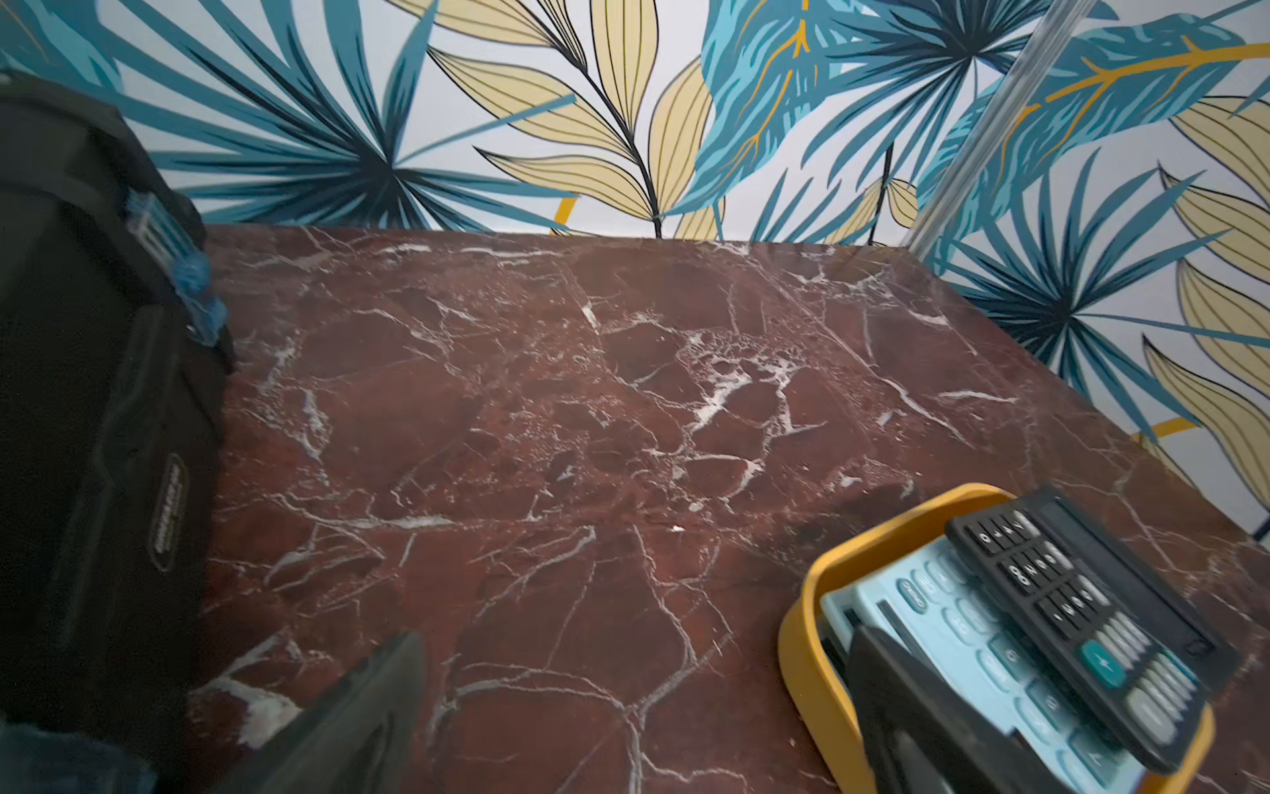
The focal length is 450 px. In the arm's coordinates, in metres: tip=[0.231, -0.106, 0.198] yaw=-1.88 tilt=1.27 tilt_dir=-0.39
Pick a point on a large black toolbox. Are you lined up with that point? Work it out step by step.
Large black toolbox: pixel (112, 431)
Where the gripper would land if it went straight down: (543, 781)
Offset right in the image ≈ -0.202 m
Offset up in the image ≈ 0.091 m
Image right, in the arm's axes = (cos(yaw), sin(yaw)) = (cos(-1.88), sin(-1.88)) = (-0.304, -0.953)
Image up, in the arm's axes = (-sin(yaw), cos(yaw)) = (0.953, -0.304)
Move = offset right * image right + offset up * image up = -0.202 * (-0.304, -0.953) + 0.091 * (0.953, -0.304) = (0.148, 0.165) m
Goal = tip + move = (0.231, -0.106) + (0.148, 0.165) = (0.379, 0.059) m
Distance to move = sqrt(0.148^2 + 0.165^2) = 0.222 m
Lined up (within 0.02 m)? 0.222 >= 0.02, so no
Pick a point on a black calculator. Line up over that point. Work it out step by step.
Black calculator: pixel (1135, 652)
Where the gripper would land if it went straight down: (543, 781)
Offset right in the image ≈ 0.291 m
Offset up in the image ≈ 0.043 m
Image right, in the arm's axes = (cos(yaw), sin(yaw)) = (cos(-1.88), sin(-1.88)) = (-0.304, -0.953)
Image up, in the arm's axes = (-sin(yaw), cos(yaw)) = (0.953, -0.304)
Move = offset right * image right + offset up * image up = 0.291 * (-0.304, -0.953) + 0.043 * (0.953, -0.304) = (-0.047, -0.290) m
Goal = tip + move = (0.231, -0.106) + (-0.047, -0.290) = (0.184, -0.396) m
Distance to move = sqrt((-0.047)^2 + (-0.290)^2) = 0.294 m
Lined up to begin with (within 0.02 m)? 0.294 >= 0.02, so no
